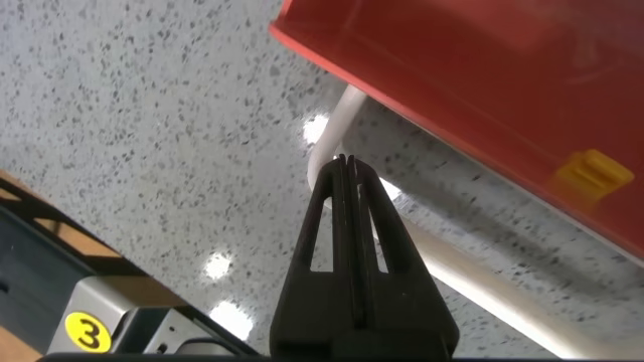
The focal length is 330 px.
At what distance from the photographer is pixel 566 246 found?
14.4 centimetres

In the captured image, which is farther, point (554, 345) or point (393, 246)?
point (554, 345)

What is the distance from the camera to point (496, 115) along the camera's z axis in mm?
130

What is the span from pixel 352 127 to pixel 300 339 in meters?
0.103

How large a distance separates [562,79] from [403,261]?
0.099 metres

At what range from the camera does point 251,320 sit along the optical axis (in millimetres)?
219

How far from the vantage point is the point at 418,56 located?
0.430 ft

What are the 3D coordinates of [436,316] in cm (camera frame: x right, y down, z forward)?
(2.5, 2.8, 6.9)

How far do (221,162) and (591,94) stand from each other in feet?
0.541

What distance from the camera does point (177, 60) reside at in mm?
160

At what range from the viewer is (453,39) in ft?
0.413

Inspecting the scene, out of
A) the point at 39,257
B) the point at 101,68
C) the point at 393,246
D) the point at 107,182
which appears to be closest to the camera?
the point at 393,246

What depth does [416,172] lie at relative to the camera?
0.149 meters

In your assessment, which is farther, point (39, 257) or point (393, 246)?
point (39, 257)

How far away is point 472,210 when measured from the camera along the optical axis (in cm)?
14.9

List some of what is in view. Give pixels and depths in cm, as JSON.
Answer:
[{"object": "handle", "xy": [473, 266], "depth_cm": 15.5}, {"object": "red tray", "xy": [483, 69], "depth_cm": 12.7}]

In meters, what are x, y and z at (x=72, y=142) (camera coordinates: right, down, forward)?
(-0.152, -0.026, 0.199)

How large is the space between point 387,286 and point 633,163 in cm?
12.1
